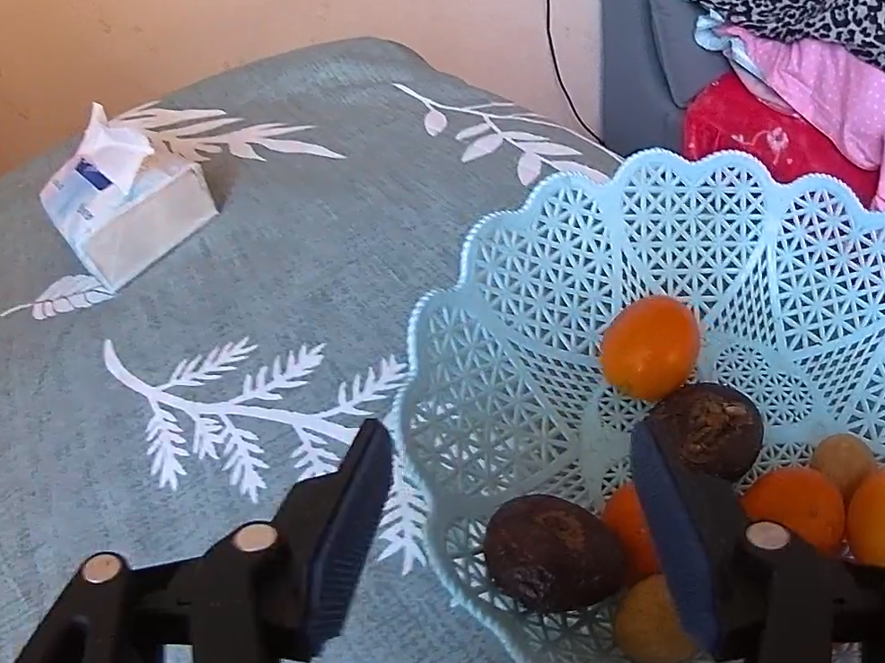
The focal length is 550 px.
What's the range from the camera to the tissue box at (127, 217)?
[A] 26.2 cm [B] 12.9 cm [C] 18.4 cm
A

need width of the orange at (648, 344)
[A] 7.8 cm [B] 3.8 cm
B

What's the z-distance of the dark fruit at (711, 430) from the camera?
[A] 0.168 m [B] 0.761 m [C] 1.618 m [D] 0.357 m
A

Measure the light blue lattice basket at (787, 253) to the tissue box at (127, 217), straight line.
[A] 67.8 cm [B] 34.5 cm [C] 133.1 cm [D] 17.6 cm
B

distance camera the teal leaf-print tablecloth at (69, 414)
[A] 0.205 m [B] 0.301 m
A

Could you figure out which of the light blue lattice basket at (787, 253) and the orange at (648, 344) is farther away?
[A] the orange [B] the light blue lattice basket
B

